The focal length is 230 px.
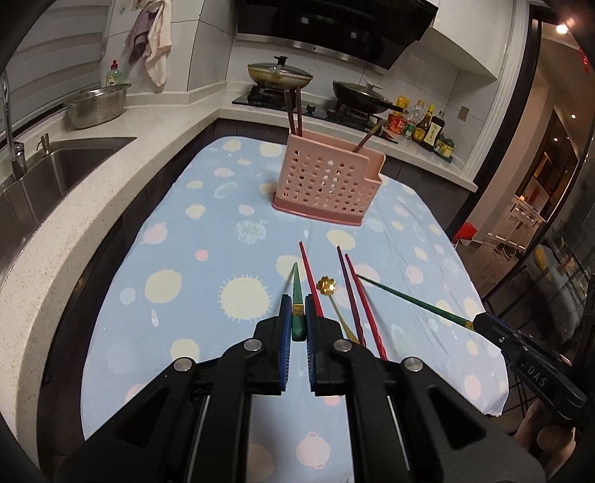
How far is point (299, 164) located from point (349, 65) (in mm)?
1183

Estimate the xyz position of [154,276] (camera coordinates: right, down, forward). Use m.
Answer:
(-0.186, 0.047, 0.254)

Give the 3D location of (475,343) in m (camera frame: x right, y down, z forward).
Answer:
(0.329, 0.189, 0.297)

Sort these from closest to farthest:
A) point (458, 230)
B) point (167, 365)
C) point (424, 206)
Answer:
point (167, 365)
point (424, 206)
point (458, 230)

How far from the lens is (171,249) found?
0.291 m

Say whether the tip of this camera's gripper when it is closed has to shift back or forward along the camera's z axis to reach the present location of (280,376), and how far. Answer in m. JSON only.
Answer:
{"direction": "back", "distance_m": 0.067}

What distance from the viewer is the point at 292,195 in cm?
40.7

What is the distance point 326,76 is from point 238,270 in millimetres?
1314

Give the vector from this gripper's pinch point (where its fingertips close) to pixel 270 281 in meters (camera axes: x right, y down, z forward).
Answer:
(-0.037, 0.019, 0.174)

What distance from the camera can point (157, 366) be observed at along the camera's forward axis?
18.0cm

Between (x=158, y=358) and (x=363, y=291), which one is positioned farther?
(x=363, y=291)

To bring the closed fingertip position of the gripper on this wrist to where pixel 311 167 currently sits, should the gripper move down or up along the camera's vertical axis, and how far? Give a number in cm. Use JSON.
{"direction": "up", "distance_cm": 15.7}

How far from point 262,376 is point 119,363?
0.737 ft

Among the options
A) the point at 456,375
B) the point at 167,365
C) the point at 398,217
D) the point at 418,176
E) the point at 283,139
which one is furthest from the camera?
the point at 418,176

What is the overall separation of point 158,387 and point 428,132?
1.469 m

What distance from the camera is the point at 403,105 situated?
3.816 ft

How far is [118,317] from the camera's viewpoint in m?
0.199

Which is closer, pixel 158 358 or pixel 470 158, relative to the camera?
pixel 158 358

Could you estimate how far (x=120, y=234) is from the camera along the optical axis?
0.947 ft

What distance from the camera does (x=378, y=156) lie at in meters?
0.405

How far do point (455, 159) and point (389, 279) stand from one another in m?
1.247

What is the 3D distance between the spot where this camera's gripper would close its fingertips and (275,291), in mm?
170

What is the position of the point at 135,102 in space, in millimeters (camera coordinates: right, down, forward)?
(-657, -563, 622)

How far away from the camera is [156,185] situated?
1.365 ft

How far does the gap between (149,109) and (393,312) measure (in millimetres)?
953

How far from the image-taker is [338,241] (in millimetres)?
401
